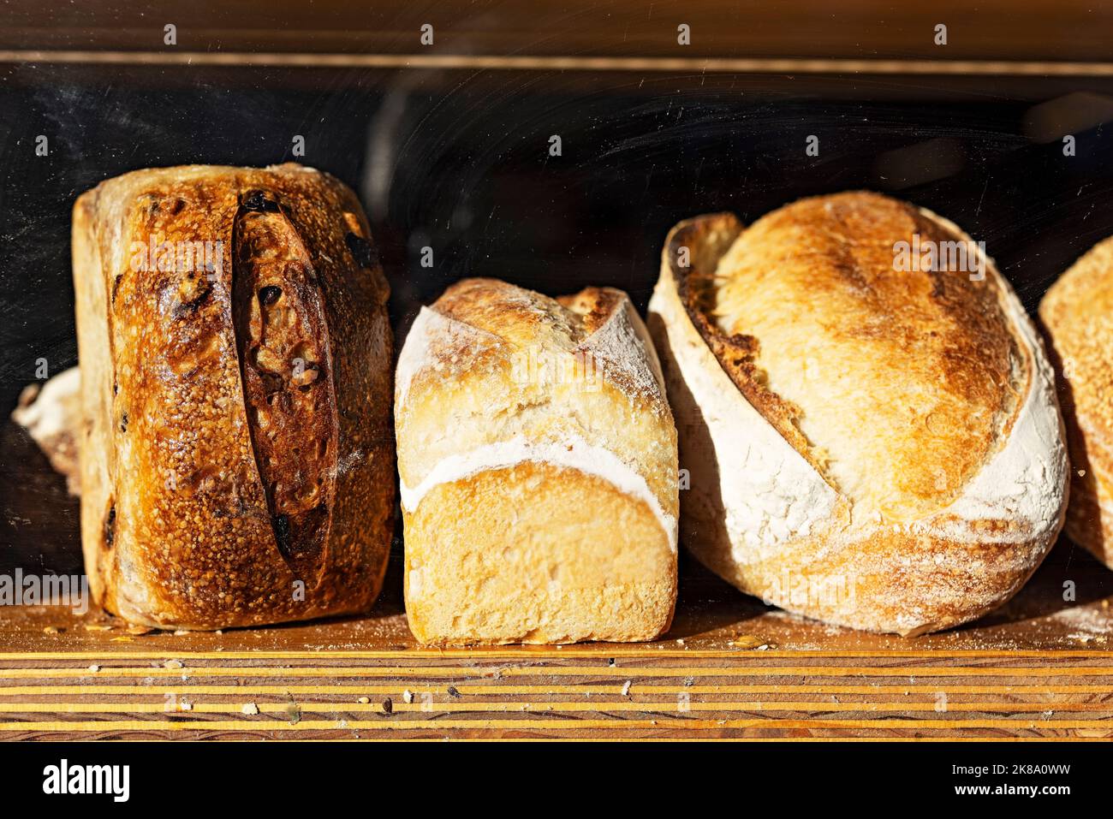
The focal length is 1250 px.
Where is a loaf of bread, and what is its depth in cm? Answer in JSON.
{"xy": [233, 395], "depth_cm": 50.6}
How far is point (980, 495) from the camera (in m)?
0.529
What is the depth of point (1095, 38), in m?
0.591
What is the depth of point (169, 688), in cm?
52.6
